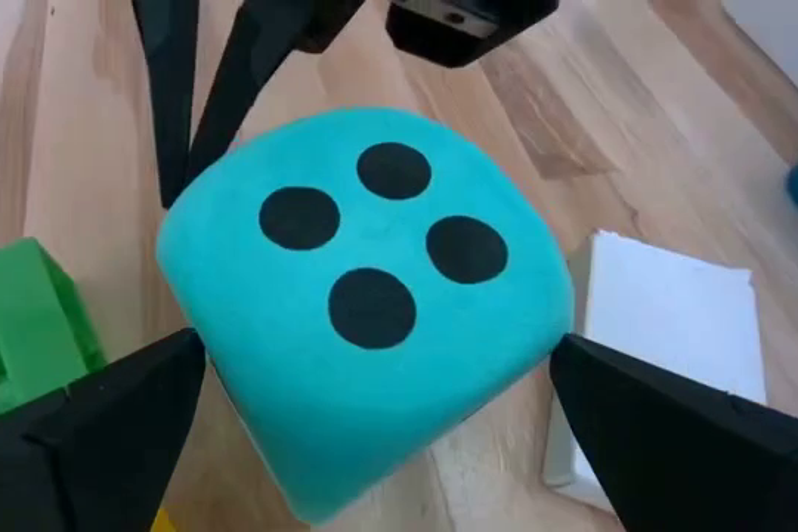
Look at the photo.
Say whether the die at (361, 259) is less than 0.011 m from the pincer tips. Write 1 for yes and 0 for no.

0

